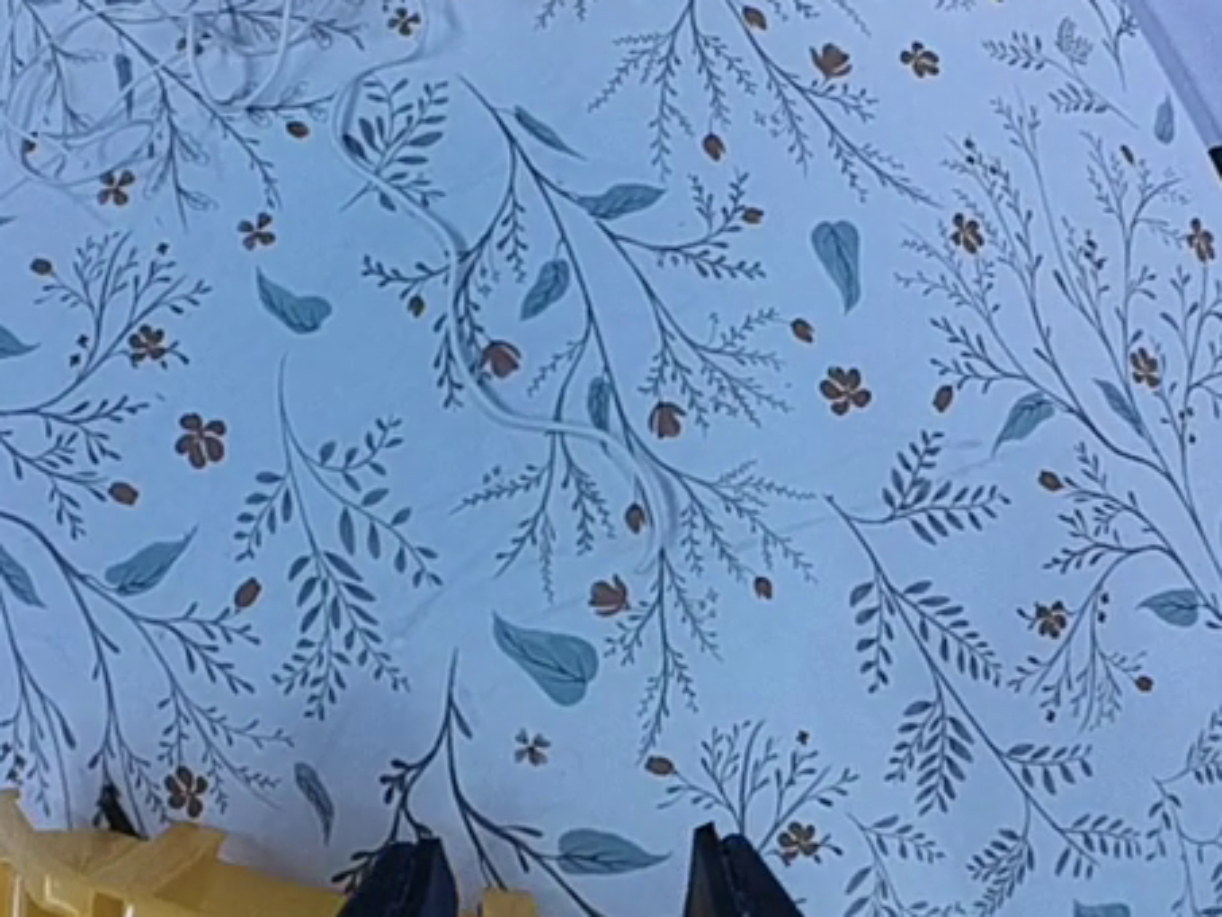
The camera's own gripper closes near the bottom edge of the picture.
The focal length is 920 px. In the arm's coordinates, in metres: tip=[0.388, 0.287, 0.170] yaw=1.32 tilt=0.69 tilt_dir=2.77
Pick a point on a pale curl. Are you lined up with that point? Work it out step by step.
Pale curl: pixel (236, 49)
Going straight down, the gripper lands at: (506, 728)
Gap right in the image ≈ -0.094 m
Gap up in the image ≈ 0.223 m
Image right, in the arm's axes = (cos(yaw), sin(yaw)) = (cos(1.32), sin(1.32)) = (0.248, 0.969)
Image up, in the arm's axes = (-sin(yaw), cos(yaw)) = (-0.969, 0.248)
Move = gap right · image right + gap up · image up = -0.094 · (0.248, 0.969) + 0.223 · (-0.969, 0.248) = (-0.239, -0.036) m
Goal = tip + move = (0.388, 0.287) + (-0.239, -0.036) = (0.149, 0.251) m
Distance to move = √((-0.239)² + (-0.036)²) = 0.242 m
Lined up (within 0.02 m)? 0.242 ≥ 0.02, so no
